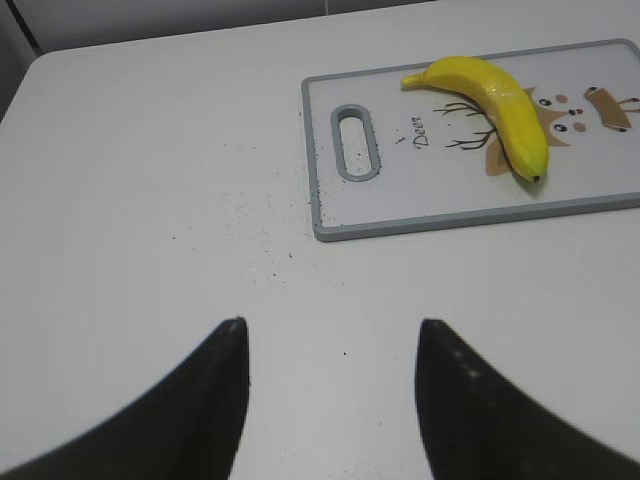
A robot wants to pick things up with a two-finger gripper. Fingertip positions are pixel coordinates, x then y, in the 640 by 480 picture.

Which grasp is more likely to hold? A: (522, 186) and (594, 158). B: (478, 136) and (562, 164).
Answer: B

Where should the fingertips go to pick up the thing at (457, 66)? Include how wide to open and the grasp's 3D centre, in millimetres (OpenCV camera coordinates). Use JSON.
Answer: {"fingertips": [[483, 143], [542, 122]], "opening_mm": 60, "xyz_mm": [177, -85, 459]}

